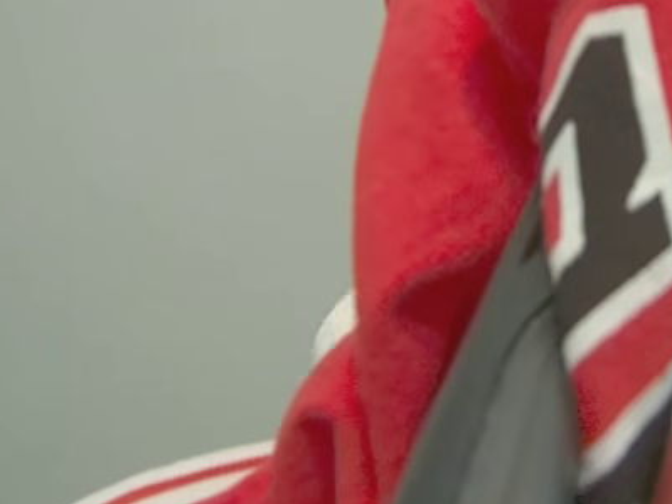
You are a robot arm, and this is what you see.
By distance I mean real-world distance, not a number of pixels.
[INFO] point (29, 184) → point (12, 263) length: 0.057 metres
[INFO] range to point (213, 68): 0.609 metres
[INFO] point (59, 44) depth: 0.572 metres
